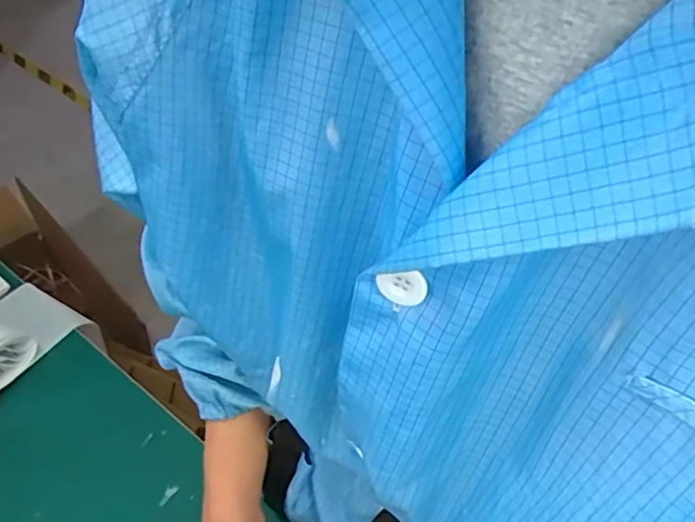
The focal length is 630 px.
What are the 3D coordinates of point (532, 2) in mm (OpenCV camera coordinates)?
(53, -74, 189)

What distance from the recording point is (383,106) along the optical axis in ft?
0.804

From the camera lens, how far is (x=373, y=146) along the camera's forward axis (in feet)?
0.842

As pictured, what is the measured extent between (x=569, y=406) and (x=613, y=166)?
0.344 feet

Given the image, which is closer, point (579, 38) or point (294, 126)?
point (579, 38)

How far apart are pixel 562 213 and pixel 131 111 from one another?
17.3 cm

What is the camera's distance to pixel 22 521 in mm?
609

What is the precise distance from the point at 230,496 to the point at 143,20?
33.3cm

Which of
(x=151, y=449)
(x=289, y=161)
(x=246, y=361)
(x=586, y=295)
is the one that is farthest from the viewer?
(x=151, y=449)

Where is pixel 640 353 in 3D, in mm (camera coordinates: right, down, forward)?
(98, 32, 210)

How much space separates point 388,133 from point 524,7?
0.074 meters

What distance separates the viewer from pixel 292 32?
0.237 meters

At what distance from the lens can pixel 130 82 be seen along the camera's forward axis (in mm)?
249

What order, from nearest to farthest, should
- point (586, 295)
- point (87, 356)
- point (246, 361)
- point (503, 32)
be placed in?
point (503, 32), point (586, 295), point (246, 361), point (87, 356)

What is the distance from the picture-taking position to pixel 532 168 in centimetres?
18.3

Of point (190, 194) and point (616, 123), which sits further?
point (190, 194)

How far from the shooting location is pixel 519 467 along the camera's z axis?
274 millimetres

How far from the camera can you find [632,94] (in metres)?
0.171

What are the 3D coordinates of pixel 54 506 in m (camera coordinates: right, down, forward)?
(-0.305, 0.257, 0.623)

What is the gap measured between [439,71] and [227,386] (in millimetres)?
310

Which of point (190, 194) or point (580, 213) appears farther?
point (190, 194)

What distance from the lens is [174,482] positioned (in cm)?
64.6
